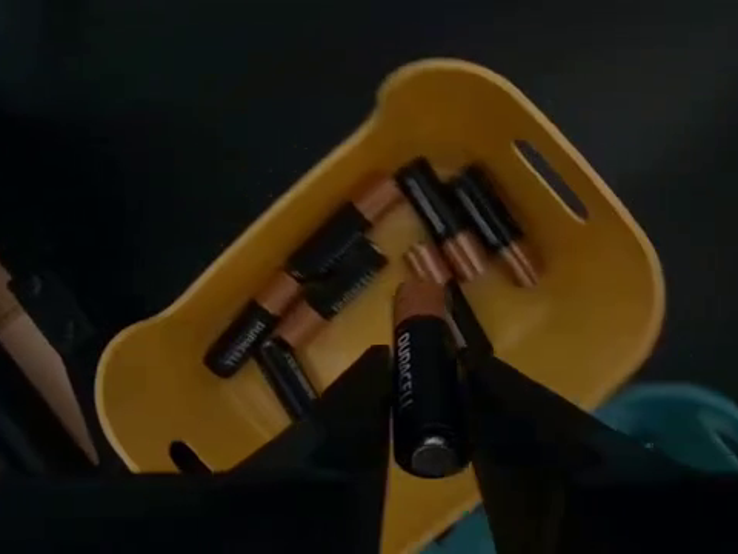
Please tell me whether the dark battery at x=426, y=391 or the yellow tray at x=578, y=322 is farther from the camera.
Answer:
the yellow tray
Which of pixel x=577, y=180 and pixel x=314, y=263 is at the greater distance from the camera?
Answer:
pixel x=314, y=263
I need the actual distance from the dark battery at x=426, y=391 to pixel x=265, y=408, not the on-screen one.
Answer:
13.1cm
distance from camera to pixel x=80, y=327?
Answer:
19.8cm
Please identify which of pixel x=455, y=99 and pixel x=265, y=408 is nearest the camera.
Answer:
pixel x=455, y=99
Quick one: depth of pixel x=20, y=303?
Answer:
19.8cm
Tell me the distance from the camera to pixel x=397, y=239.
Answer:
19.6cm
